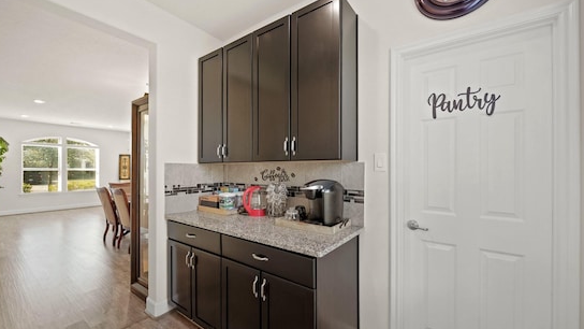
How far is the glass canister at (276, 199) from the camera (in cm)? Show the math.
Edges: (277, 182), (276, 217)
Physical size: about 30.7 cm
Apparent size = sqrt((277 - 276)^2 + (217 - 182)^2) = 35 px
Focal length: about 250 px
Depth = focal length * physical size / apparent size = 250 * 30.7 / 35 = 219.3 cm
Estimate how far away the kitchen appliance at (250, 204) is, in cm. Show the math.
Edges: (254, 185), (254, 216)
Physical size: about 28.9 cm
Apparent size = 216 - 185 = 31 px
Depth = focal length * physical size / apparent size = 250 * 28.9 / 31 = 233.1 cm
